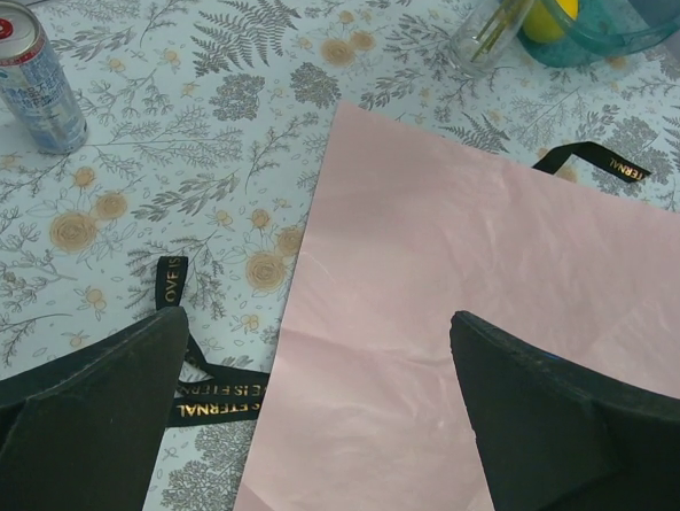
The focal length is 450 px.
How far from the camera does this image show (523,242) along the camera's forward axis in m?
0.533

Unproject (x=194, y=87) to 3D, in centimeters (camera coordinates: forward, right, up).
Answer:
(48.2, -15.8, 18.1)

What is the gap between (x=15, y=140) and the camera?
41.5 cm

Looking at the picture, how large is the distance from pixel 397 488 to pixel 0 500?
0.403m

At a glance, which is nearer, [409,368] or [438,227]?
[409,368]

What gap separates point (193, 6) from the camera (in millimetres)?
512

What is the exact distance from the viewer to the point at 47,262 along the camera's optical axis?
1.284 ft

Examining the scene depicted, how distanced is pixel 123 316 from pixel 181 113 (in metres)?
0.220

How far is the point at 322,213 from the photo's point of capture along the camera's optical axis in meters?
0.476

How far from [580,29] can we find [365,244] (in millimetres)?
378

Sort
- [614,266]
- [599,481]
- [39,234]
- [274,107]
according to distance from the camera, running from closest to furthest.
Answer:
1. [599,481]
2. [39,234]
3. [274,107]
4. [614,266]

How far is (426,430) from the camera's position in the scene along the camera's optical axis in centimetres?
43.5

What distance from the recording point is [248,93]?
1.632 ft

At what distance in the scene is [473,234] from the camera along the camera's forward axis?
51.8cm

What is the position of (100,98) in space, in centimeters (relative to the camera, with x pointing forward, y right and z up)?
(45.0, -24.6, 16.1)

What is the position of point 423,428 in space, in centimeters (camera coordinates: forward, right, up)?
(43.5, 8.1, -16.8)

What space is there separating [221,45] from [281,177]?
0.571 feet

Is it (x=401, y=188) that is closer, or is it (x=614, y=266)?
(x=401, y=188)

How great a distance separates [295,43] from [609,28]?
494 mm

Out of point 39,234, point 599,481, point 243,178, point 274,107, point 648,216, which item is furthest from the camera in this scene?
point 648,216

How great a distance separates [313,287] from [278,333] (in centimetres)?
5.8

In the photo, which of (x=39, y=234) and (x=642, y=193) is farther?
(x=642, y=193)

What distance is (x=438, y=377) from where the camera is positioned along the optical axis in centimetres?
45.5
